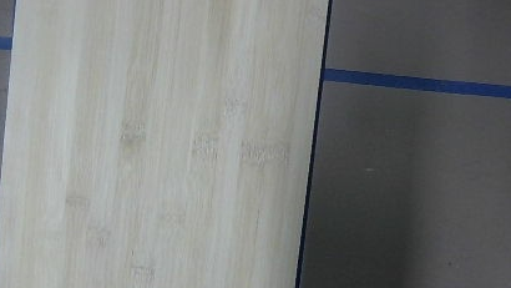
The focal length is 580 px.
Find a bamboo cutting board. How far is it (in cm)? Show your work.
Position in the image: (167, 55)
Edge pixels: (7, 124), (308, 157)
Span in pixels = sqrt((308 - 7)**2 + (157 - 124)**2) = 303 px
True span ~ 24.0 cm
Distance from the camera = focal length * true span / span in pixels = 580 * 24.0 / 303 = 45.9 cm
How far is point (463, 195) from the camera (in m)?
0.475
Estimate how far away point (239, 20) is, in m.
0.452
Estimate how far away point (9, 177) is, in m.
0.461
